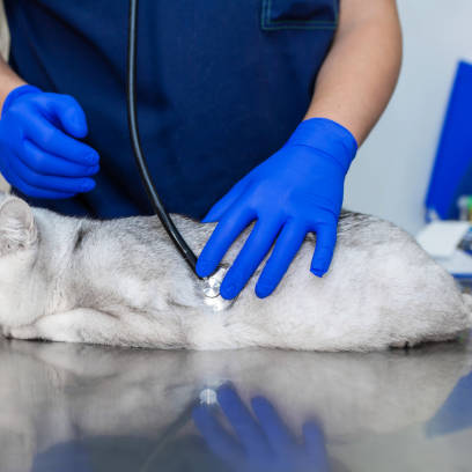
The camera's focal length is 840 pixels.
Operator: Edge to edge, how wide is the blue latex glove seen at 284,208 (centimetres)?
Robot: ~10.0 centimetres
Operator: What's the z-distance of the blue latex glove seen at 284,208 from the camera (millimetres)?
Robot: ~733 millimetres
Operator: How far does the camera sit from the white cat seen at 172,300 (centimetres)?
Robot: ~71.7 centimetres
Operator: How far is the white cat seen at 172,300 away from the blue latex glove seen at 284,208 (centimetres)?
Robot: ~12.5 centimetres
